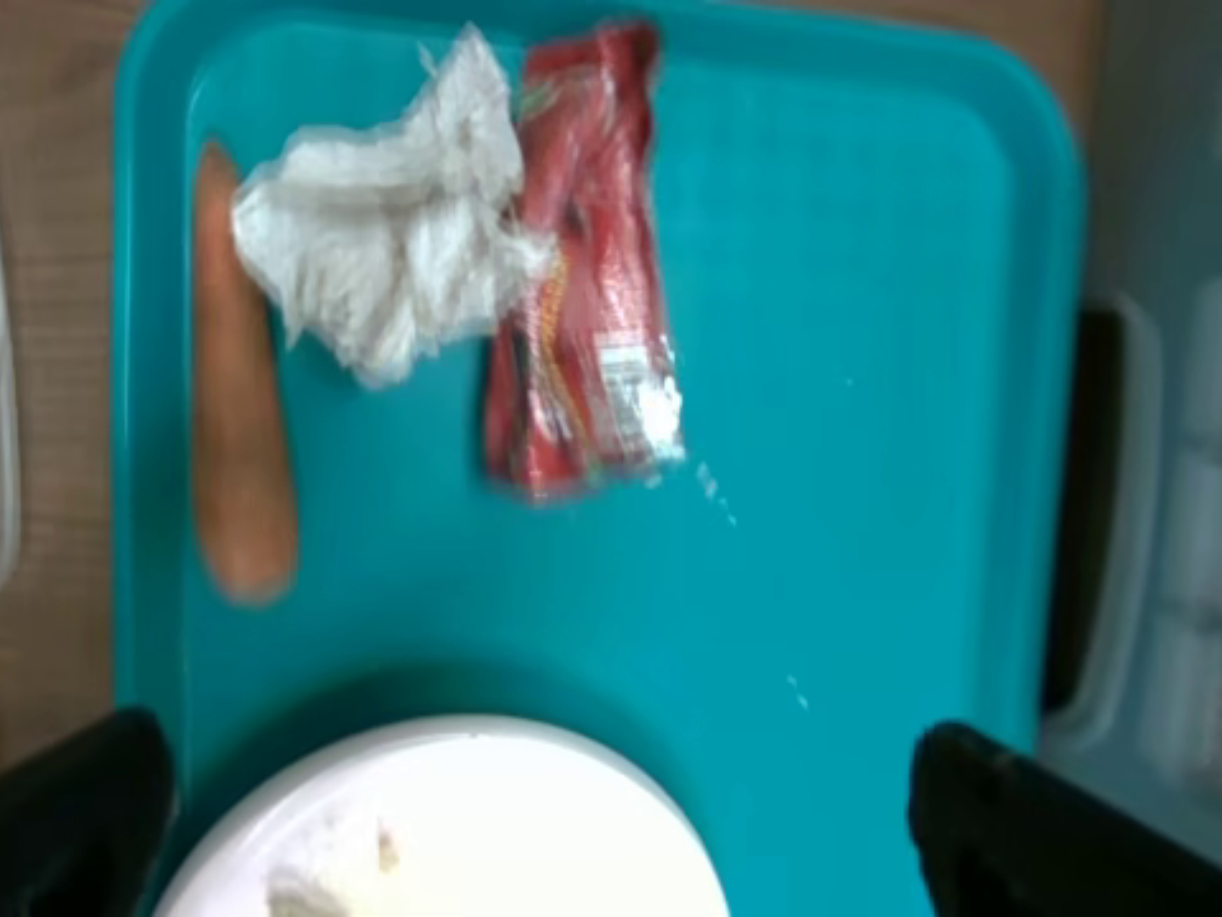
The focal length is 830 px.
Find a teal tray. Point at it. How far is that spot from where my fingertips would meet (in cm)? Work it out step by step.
Where the fingertips would meet: pixel (538, 755), depth ≈ 9.5 cm
Teal tray: pixel (742, 615), depth ≈ 28.4 cm
Ahead = object depth - fingertip depth = 28.4 - 9.5 = 18.9 cm
Right of the fingertips ≈ 6.8 cm
Down from the fingertips ≈ 1.9 cm
Total distance = √(ahead² + right² + down²) = √(18.9² + 6.8² + 1.9²) = 20.2 cm
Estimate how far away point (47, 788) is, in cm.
7.2
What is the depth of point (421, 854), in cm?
26.2
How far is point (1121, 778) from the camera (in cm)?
28.0
